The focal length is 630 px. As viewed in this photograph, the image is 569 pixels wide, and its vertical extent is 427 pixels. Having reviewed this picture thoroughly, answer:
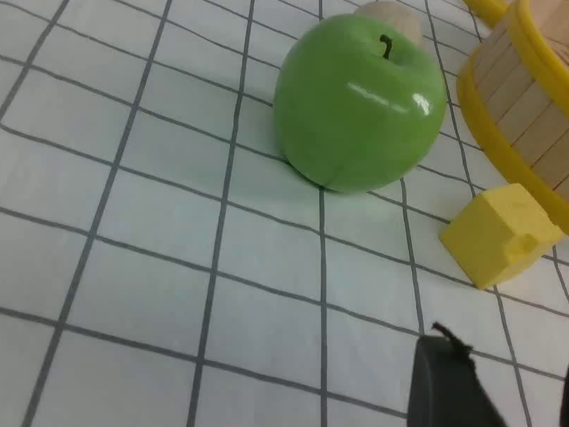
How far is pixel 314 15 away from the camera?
43.5 centimetres

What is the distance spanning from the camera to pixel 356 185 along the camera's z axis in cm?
30.5

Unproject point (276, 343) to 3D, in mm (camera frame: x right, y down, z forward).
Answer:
(-3, 50, 243)

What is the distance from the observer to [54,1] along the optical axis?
0.321 meters

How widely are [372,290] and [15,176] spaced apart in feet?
0.515

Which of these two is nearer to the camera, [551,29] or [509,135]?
[509,135]

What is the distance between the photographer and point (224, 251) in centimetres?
26.2

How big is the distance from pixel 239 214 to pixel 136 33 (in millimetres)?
123

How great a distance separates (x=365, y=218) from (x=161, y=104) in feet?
0.374

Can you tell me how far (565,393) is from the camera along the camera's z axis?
0.371 ft

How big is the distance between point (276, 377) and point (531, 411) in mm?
122

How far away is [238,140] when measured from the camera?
1.027 feet

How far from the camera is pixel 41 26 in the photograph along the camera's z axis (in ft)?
0.996

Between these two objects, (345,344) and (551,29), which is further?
(551,29)

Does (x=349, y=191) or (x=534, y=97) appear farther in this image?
(x=534, y=97)

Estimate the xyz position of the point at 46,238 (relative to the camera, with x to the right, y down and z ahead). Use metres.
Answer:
(-0.087, 0.009, 0.229)

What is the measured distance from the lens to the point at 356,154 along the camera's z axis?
0.287m

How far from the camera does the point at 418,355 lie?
112 millimetres

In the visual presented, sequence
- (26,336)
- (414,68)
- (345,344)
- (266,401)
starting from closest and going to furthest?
(26,336), (266,401), (345,344), (414,68)

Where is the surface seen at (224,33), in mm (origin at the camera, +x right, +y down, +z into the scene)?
(-35, -105, 370)

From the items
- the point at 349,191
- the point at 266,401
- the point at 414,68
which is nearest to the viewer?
the point at 266,401

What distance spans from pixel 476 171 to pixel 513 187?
74 millimetres
